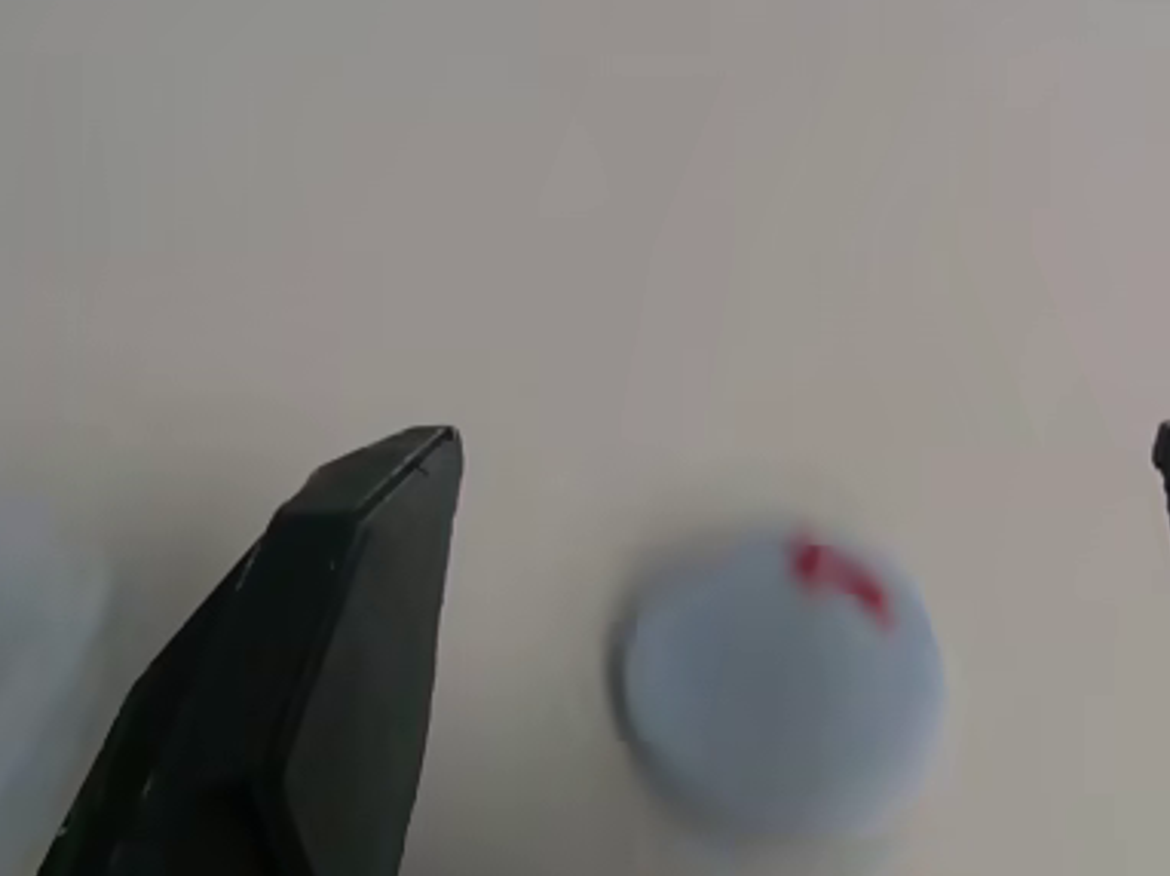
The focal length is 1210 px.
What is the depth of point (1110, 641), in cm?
19.0
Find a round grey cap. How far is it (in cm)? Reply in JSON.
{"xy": [779, 678], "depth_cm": 18.2}
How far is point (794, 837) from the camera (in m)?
0.168
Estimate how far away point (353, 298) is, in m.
0.225
